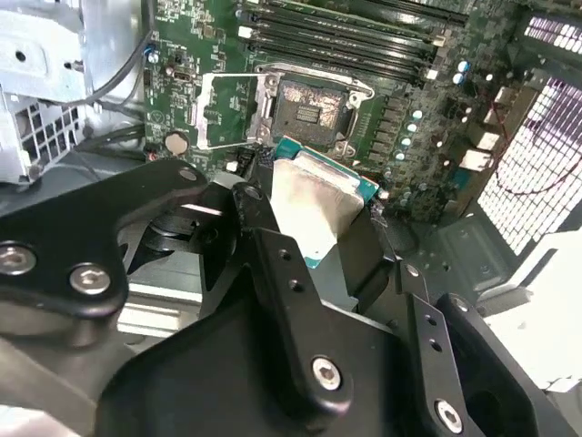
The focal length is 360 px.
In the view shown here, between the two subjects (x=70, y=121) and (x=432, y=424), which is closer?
(x=432, y=424)

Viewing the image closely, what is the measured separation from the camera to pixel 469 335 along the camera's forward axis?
0.101 m

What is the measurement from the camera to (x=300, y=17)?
272 mm

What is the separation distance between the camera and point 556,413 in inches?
3.29

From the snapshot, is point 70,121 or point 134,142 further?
point 134,142

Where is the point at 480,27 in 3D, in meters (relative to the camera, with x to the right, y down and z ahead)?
(0.148, -0.146, 0.275)

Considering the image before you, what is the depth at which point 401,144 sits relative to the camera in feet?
1.090

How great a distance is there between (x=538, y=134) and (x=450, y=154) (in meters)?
0.078

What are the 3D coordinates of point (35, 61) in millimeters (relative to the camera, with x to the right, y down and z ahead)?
(-156, -95, 219)

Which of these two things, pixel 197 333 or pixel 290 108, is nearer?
pixel 197 333

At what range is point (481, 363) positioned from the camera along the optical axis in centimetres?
9.5

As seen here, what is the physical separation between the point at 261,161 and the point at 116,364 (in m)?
0.089

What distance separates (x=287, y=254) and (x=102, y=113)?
32.6 centimetres

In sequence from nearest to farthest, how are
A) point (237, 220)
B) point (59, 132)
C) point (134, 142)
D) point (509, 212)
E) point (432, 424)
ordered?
point (432, 424) < point (237, 220) < point (509, 212) < point (59, 132) < point (134, 142)

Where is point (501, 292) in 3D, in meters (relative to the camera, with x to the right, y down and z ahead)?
(0.152, 0.054, 0.256)

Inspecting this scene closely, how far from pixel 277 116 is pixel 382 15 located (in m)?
0.112

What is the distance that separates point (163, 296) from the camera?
0.789 ft

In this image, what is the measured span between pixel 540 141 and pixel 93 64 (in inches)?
14.33

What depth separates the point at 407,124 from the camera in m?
0.317

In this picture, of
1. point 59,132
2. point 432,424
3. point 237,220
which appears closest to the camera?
point 432,424

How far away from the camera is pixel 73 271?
0.195ft

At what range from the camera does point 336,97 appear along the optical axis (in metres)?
0.306

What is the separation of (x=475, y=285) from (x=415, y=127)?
14.1 cm
